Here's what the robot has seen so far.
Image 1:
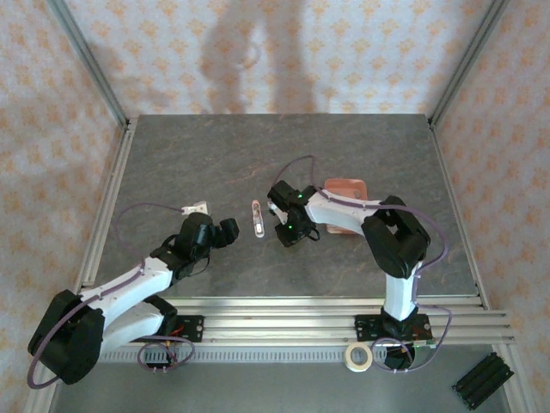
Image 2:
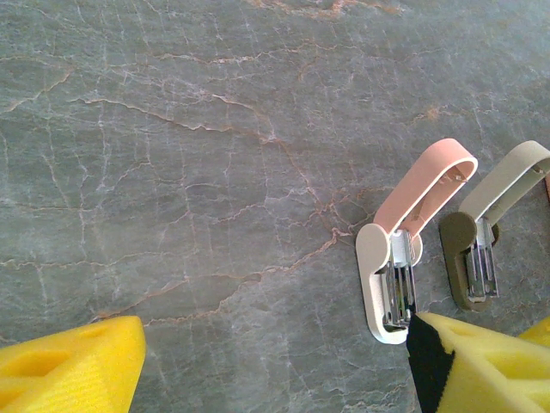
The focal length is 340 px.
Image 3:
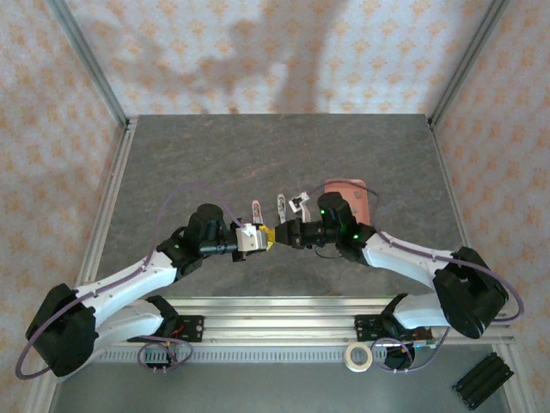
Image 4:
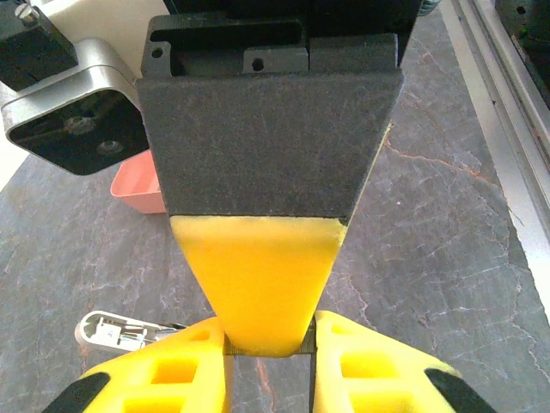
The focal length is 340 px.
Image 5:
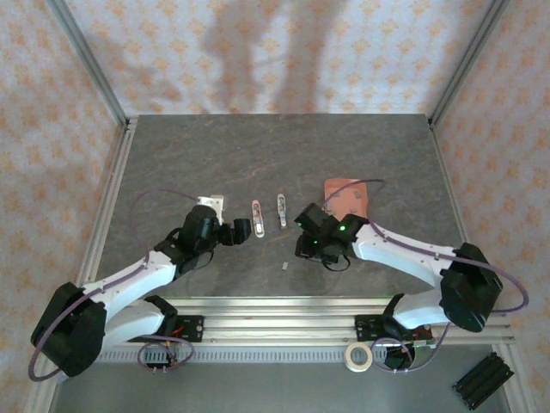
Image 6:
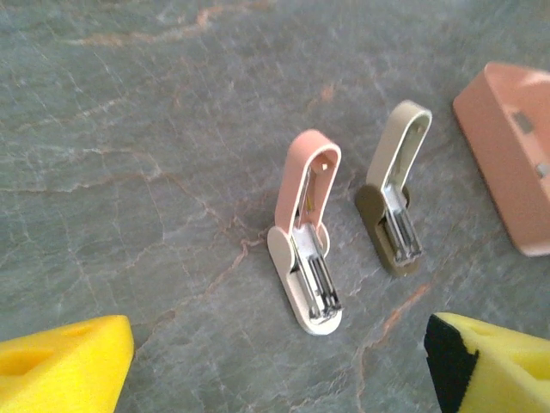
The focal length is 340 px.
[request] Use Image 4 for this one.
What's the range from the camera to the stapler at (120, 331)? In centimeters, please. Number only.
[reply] 24.5
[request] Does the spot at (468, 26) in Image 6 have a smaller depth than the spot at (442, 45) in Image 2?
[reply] No.
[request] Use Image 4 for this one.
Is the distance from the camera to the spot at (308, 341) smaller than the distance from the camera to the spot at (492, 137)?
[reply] Yes.
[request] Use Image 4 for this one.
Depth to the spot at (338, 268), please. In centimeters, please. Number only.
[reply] 26.5
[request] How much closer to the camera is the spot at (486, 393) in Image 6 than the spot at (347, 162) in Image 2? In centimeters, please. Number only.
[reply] 15.0
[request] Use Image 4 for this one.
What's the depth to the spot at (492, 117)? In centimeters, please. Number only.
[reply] 29.8
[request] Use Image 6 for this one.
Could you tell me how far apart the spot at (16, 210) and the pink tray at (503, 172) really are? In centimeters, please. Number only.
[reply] 35.1
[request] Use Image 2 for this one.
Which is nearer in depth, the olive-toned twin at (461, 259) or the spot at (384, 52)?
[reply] olive-toned twin at (461, 259)
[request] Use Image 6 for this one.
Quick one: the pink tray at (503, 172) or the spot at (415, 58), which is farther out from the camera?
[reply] spot at (415, 58)
